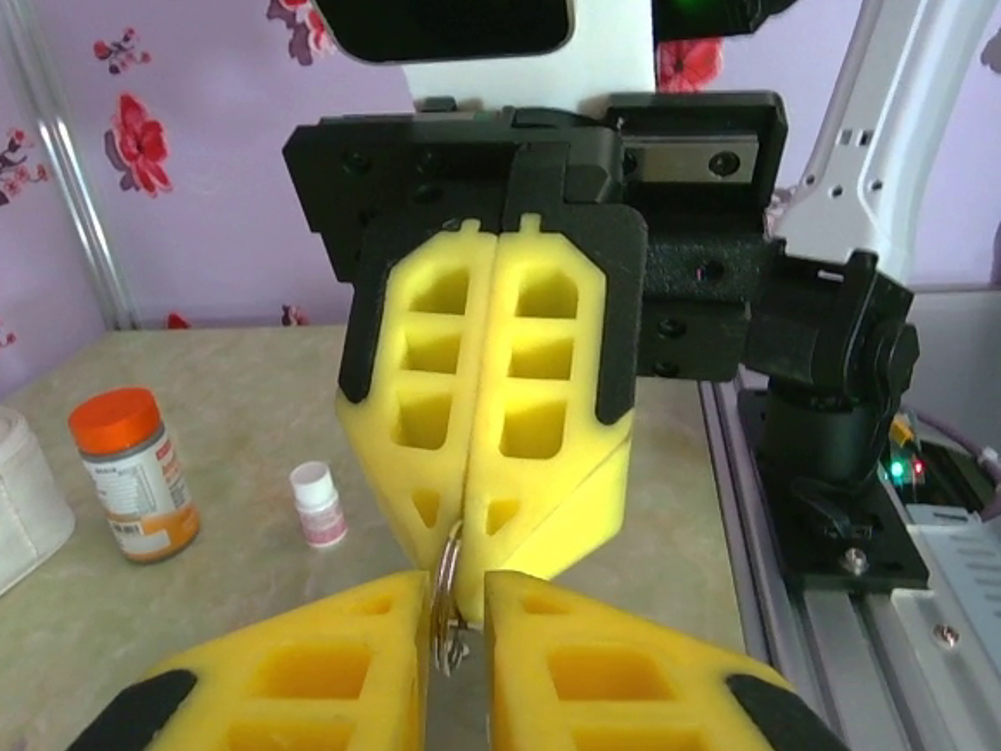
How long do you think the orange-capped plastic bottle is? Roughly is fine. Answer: 0.12m
